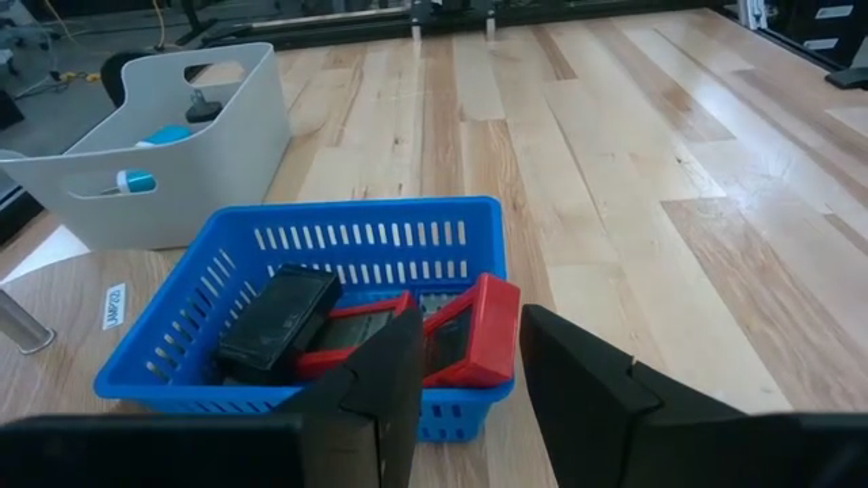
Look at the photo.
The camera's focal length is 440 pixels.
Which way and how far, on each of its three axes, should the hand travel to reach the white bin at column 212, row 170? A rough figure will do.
left by 152 mm / up by 8 mm / forward by 179 mm
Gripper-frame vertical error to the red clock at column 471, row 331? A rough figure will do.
down by 20 mm
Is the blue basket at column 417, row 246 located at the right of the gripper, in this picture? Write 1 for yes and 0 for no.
0
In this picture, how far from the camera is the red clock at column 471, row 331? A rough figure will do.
146 mm
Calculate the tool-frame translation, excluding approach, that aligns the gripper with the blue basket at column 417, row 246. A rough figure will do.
left by 21 mm / down by 24 mm
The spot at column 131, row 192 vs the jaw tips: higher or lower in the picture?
higher
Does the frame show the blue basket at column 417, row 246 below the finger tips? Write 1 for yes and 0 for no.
0
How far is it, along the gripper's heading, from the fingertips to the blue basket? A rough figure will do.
127 mm
